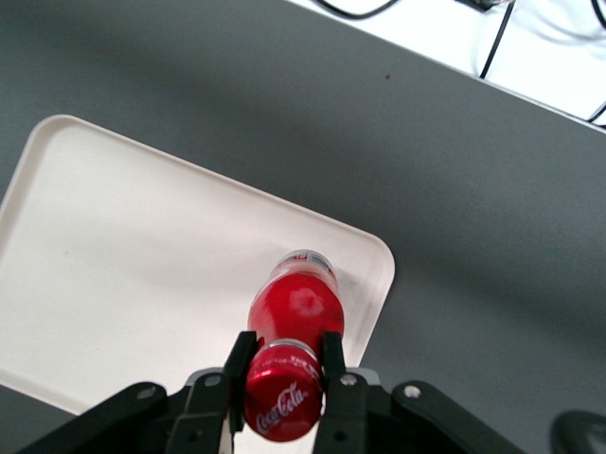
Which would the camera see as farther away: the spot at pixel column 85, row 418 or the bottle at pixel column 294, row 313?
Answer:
bottle at pixel column 294, row 313
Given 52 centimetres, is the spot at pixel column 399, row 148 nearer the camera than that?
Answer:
Yes.
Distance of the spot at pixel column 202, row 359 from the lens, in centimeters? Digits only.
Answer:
35.4
